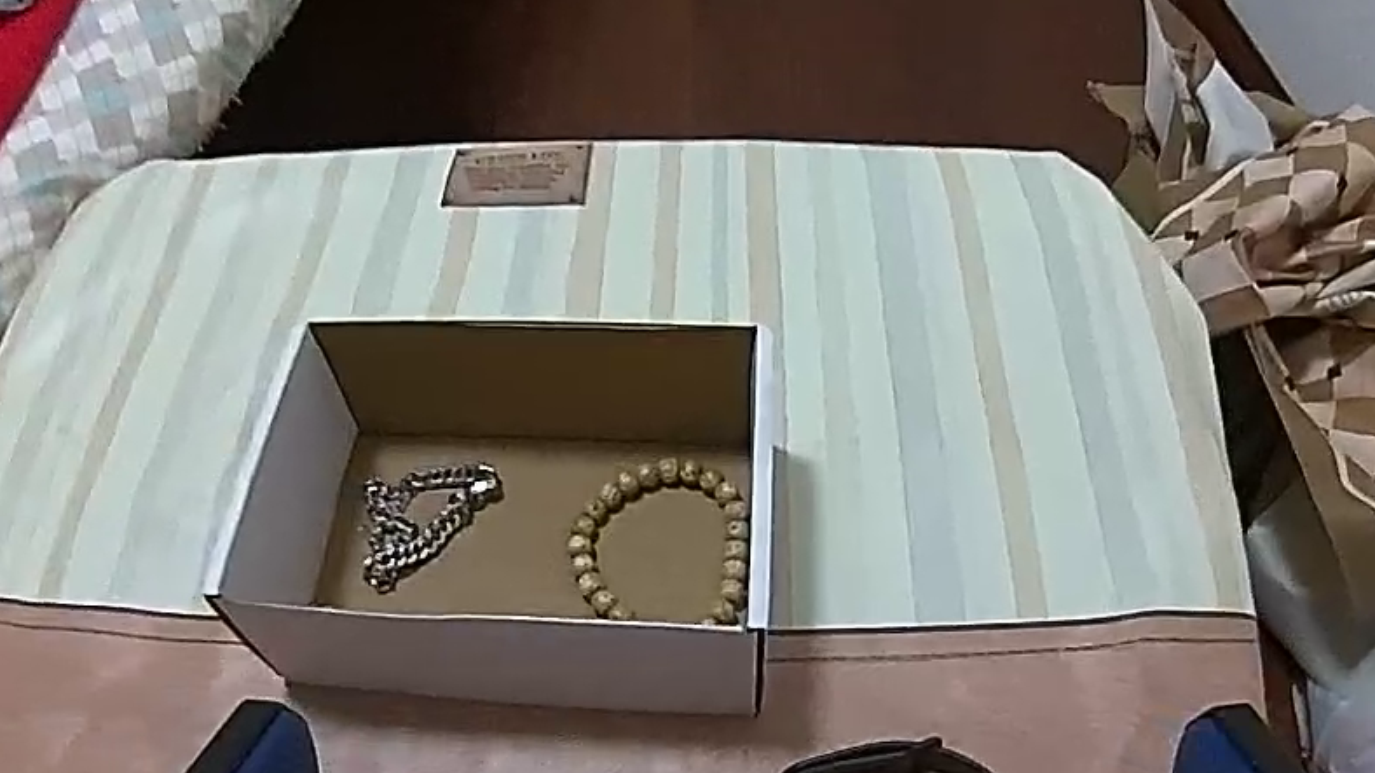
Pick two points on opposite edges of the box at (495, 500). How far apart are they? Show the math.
Real size ~ 14.0 cm
Edges: (486, 701), (504, 322)
Size in pixels = sqrt((504 - 486)**2 + (701 - 322)**2) = 379 px
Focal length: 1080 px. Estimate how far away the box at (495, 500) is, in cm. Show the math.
Depth = focal length * real size / size in pixels = 1080 * 14.0 / 379 = 39.9 cm
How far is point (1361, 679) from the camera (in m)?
0.724
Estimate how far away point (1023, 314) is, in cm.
48.4
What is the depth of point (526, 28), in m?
1.439
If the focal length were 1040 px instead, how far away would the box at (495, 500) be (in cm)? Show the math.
Depth = focal length * real size / size in pixels = 1040 * 14.0 / 379 = 38.4 cm
